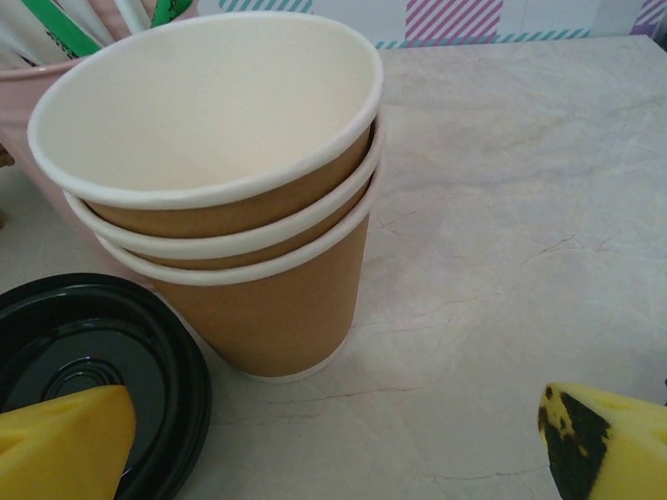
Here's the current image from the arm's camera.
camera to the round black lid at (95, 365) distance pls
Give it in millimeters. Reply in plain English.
Relative to the camera, the round black lid at (95, 365) sits at a depth of 150 millimeters.
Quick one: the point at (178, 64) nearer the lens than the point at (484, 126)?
Yes
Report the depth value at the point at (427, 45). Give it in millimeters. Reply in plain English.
The camera is separated from the point at (427, 45) by 406 millimeters.
